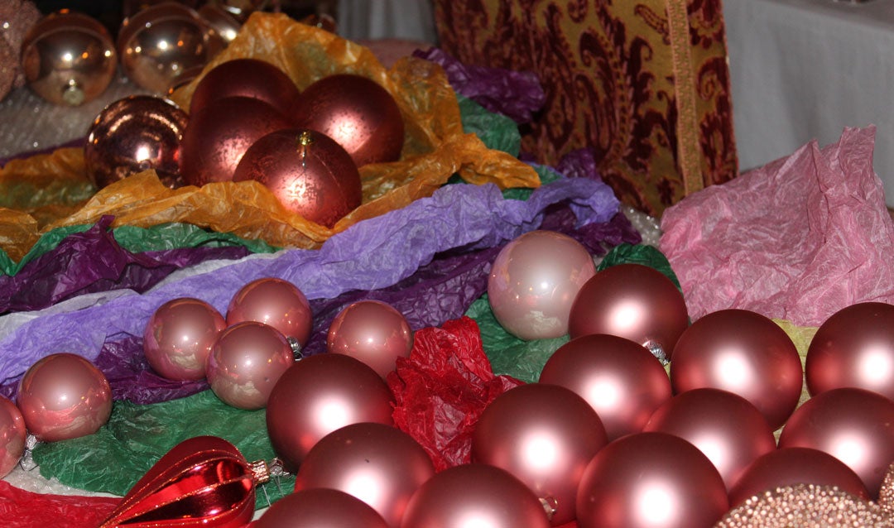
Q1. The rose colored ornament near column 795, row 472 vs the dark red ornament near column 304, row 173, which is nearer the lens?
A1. The rose colored ornament, I think.

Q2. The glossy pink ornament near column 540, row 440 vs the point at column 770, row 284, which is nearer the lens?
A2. The glossy pink ornament near column 540, row 440, I think.

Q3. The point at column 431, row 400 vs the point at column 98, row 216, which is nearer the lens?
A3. The point at column 431, row 400, I think.

